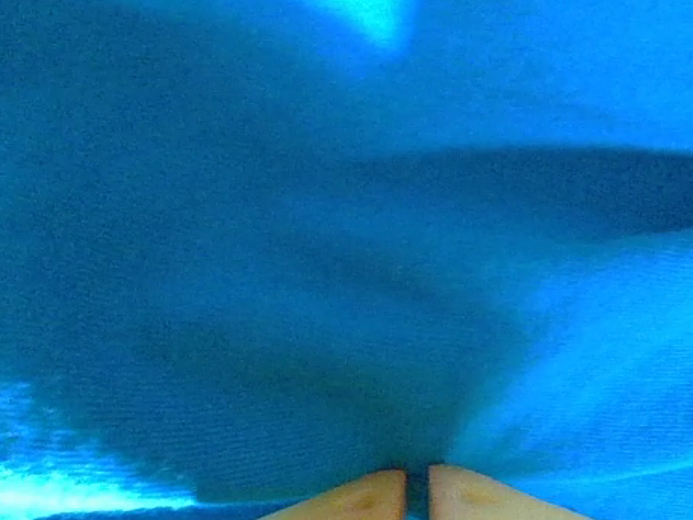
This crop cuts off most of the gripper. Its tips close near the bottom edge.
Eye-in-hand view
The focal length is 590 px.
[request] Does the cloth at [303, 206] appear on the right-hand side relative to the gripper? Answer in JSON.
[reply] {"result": false}
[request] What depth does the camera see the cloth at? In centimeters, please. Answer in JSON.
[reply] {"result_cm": 7.5}
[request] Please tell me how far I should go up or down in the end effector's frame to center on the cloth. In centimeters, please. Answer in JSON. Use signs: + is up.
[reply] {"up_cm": 4.8}
